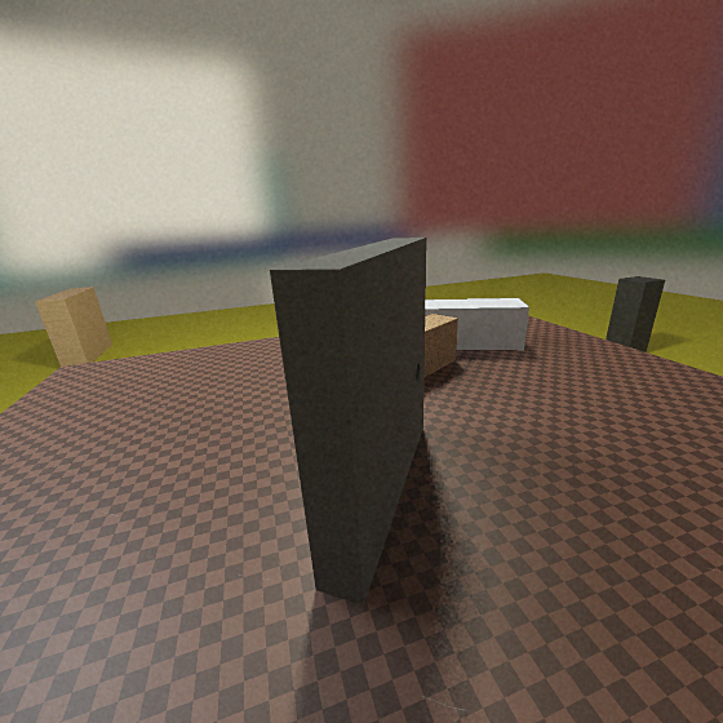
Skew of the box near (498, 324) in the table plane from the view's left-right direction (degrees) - 8 degrees
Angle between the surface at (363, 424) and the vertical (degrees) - 0 degrees
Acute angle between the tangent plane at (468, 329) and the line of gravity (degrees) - 0 degrees
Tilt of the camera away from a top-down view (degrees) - 68 degrees
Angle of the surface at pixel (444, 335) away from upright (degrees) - 0 degrees
